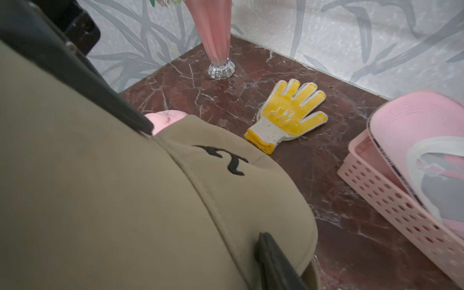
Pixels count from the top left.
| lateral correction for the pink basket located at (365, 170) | Right 21.8 cm |
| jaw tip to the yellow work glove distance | 34.1 cm |
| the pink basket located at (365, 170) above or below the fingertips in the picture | Above |
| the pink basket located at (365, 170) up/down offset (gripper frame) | Down 6.0 cm |
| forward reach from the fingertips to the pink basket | 15.4 cm |
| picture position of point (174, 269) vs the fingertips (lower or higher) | Lower |
